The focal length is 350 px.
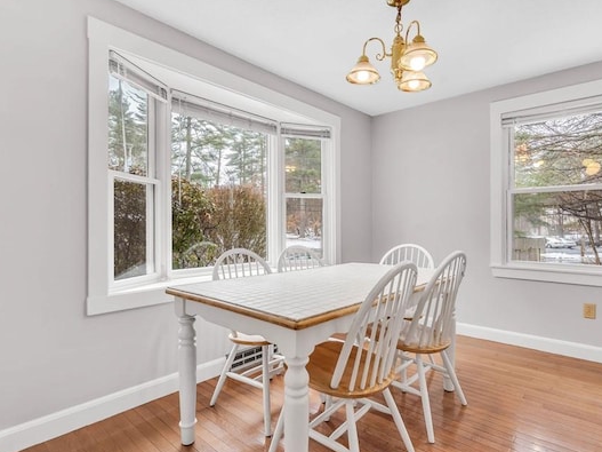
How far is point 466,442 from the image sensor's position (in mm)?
1711

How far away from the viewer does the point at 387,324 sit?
4.73 feet

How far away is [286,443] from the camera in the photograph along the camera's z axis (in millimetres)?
1208

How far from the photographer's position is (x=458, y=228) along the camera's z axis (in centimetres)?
342

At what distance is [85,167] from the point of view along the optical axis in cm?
200

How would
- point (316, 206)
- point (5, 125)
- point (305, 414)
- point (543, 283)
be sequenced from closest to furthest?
point (305, 414) → point (5, 125) → point (543, 283) → point (316, 206)

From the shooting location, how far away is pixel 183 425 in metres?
1.78

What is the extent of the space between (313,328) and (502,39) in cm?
239

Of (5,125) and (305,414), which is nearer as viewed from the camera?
(305,414)

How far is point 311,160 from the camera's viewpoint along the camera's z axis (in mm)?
3628

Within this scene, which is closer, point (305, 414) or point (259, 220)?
point (305, 414)

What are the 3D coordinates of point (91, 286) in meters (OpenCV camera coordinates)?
(-1.14, 0.33, 2.00)

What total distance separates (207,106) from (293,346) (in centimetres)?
223

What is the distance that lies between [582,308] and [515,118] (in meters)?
1.73

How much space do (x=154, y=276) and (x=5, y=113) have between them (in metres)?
1.23

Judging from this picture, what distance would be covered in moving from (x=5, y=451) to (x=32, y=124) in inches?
61.9

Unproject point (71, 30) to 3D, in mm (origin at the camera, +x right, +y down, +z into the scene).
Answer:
(-1220, -1044, 1958)

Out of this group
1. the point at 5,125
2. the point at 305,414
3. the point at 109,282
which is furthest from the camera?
the point at 109,282

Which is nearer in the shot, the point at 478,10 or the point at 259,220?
the point at 478,10

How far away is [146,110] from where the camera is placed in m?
2.52

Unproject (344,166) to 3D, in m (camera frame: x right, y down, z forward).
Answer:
(0.48, -0.65, 3.77)

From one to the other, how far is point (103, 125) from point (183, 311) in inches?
46.3

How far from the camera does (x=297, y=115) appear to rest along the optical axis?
128 inches
